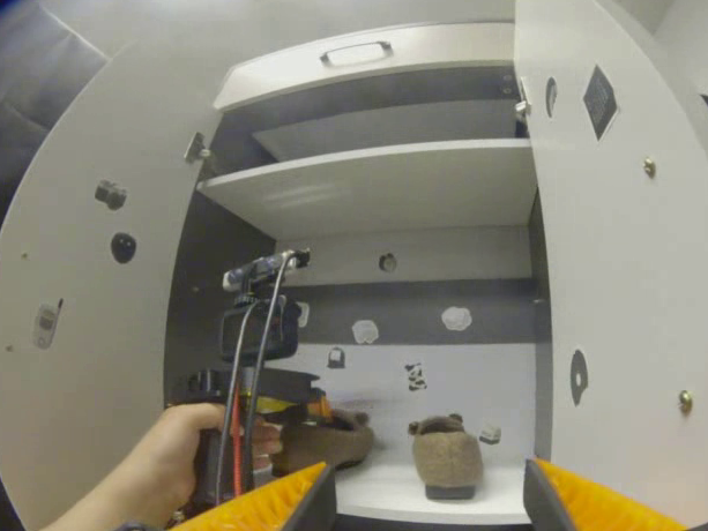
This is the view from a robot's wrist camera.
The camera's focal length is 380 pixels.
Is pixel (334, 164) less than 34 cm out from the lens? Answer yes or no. No.
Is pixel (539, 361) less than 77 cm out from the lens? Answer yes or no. Yes.
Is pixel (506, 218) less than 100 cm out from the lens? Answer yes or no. Yes.
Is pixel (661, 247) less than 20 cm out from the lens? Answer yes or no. Yes.
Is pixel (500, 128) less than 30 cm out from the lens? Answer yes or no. No.
